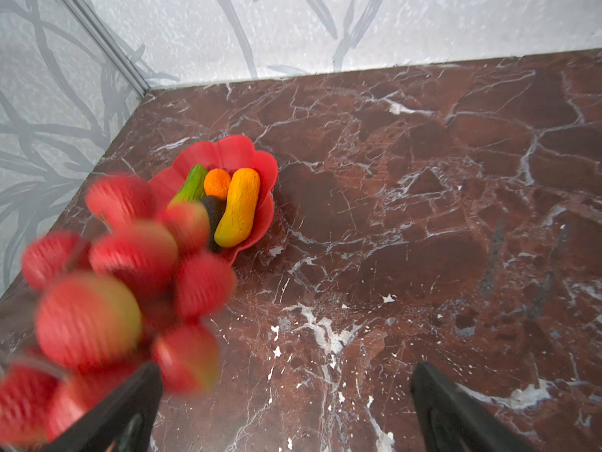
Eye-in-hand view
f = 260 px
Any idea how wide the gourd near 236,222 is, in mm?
That'd be about 42 mm.
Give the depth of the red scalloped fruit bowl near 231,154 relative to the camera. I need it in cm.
43.9 cm, roughly.
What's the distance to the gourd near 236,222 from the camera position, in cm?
Depth: 36.2 cm.
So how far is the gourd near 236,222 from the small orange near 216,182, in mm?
About 85 mm apart.
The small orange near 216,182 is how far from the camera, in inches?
Roughly 16.0 in from the viewpoint.
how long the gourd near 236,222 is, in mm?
around 118 mm
